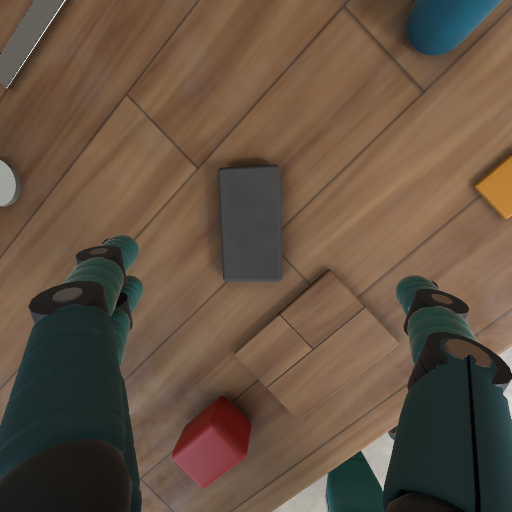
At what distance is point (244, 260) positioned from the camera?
0.911 feet

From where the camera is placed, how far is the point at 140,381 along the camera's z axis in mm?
336

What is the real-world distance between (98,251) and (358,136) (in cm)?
27.1

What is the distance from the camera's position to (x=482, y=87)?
0.802 feet

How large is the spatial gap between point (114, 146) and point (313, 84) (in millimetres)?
241

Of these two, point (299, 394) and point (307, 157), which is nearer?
point (307, 157)

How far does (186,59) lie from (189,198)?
152 mm

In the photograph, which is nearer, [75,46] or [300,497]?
[75,46]

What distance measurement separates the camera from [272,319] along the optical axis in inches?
11.63

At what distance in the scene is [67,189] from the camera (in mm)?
310

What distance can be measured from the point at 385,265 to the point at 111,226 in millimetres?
337

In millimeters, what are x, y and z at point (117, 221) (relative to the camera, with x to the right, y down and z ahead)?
(-175, -44, 308)

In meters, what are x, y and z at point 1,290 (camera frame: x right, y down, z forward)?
(-0.357, 0.048, 0.342)

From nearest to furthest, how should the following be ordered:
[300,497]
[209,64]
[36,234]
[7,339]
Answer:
1. [209,64]
2. [36,234]
3. [7,339]
4. [300,497]

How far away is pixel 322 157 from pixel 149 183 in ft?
0.676

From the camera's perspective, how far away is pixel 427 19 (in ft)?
0.704

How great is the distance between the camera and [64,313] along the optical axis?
6.2 cm

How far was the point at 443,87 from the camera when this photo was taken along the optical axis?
248 mm

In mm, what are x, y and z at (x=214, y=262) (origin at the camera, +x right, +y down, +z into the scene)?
(-51, 8, 301)

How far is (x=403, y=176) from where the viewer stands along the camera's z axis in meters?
0.264

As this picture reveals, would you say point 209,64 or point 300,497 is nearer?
point 209,64

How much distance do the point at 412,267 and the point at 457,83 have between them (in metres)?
0.191

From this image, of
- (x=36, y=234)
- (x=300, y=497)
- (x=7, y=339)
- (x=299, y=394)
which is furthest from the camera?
(x=300, y=497)
